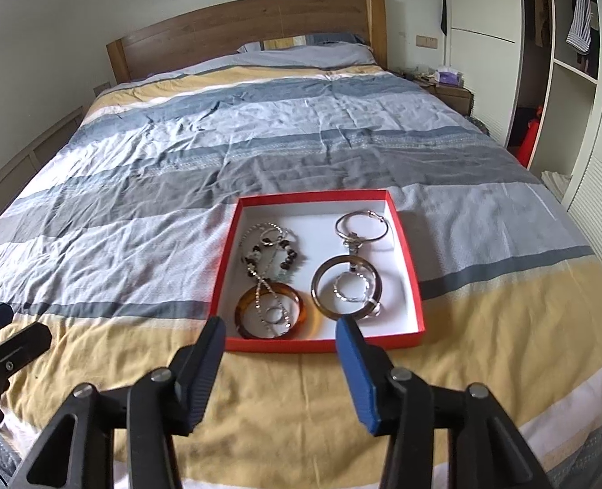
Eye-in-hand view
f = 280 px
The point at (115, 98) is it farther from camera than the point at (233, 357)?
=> Yes.
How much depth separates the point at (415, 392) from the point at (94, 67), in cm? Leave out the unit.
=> 122.0
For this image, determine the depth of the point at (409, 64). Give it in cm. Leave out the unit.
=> 152.5
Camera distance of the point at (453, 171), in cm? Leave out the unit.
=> 45.8
